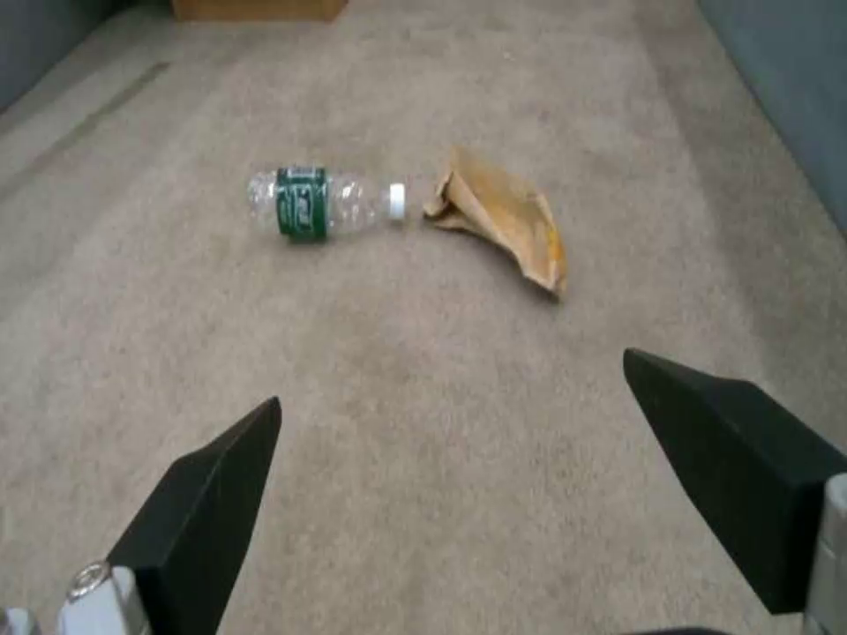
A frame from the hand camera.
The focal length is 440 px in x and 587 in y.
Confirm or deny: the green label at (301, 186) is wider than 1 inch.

Yes.

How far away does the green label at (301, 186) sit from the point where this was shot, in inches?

18.3 inches.

